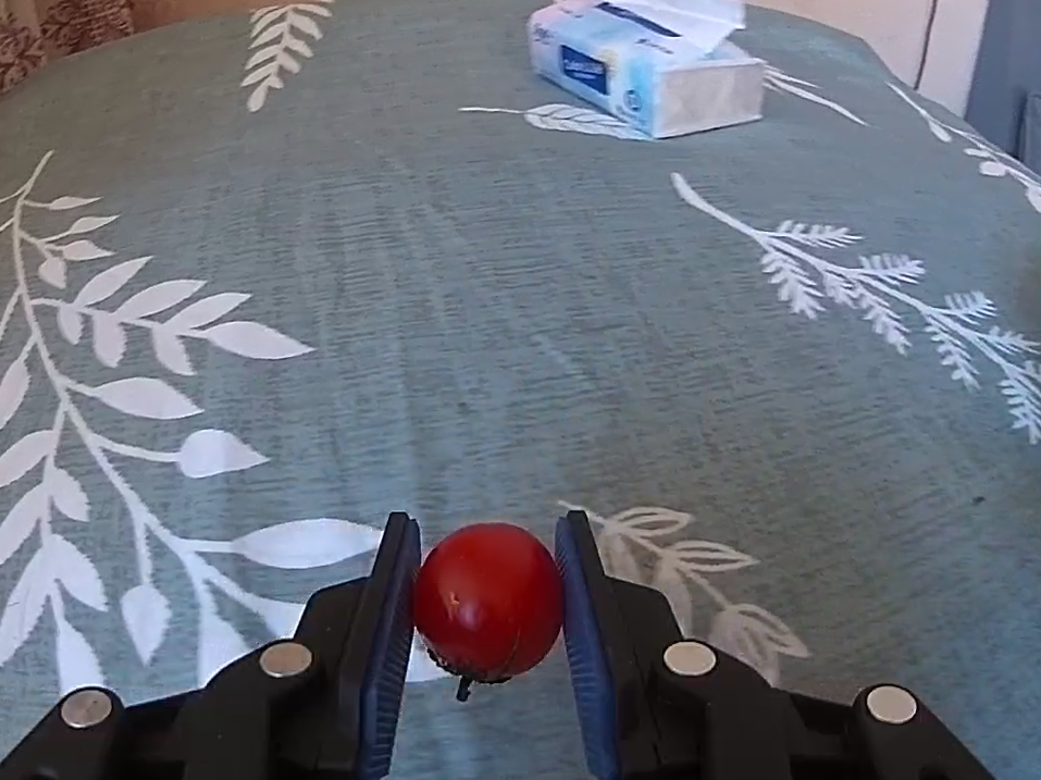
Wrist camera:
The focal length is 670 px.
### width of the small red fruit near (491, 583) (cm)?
2.5 cm

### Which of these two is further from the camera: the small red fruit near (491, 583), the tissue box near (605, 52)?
the tissue box

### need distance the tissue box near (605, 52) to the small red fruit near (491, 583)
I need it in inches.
12.7 in

